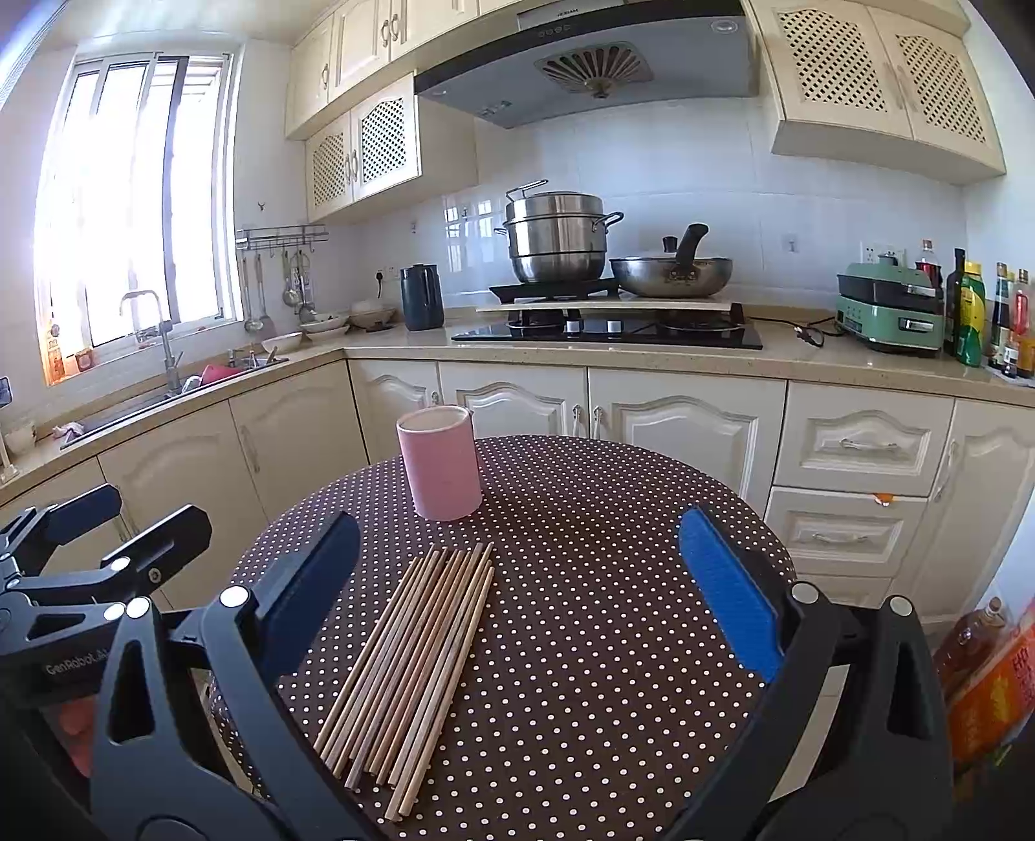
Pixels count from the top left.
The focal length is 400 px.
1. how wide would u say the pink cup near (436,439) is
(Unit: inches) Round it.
3 in
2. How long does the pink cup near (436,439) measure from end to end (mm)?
135 mm
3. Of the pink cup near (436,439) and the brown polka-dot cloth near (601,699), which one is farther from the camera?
The pink cup
